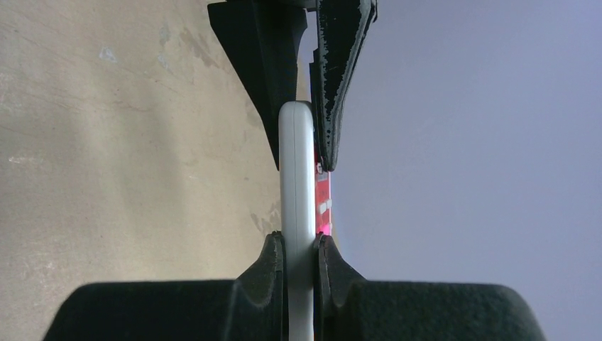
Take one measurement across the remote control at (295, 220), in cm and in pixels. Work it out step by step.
Actual size ≈ 1.5 cm
Edges: (281, 221), (314, 220)
Apparent size = √((314 − 281)² + (221 − 220)²) = 33 px
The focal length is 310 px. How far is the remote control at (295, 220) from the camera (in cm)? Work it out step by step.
Distance = focal length × actual size ÷ apparent size = 310 × 1.5 ÷ 33 = 14.1 cm
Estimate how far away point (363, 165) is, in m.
0.771
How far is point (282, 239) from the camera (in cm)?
12.3
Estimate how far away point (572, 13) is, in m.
0.595
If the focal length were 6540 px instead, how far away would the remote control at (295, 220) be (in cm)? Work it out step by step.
Distance = focal length × actual size ÷ apparent size = 6540 × 1.5 ÷ 33 = 297.3 cm
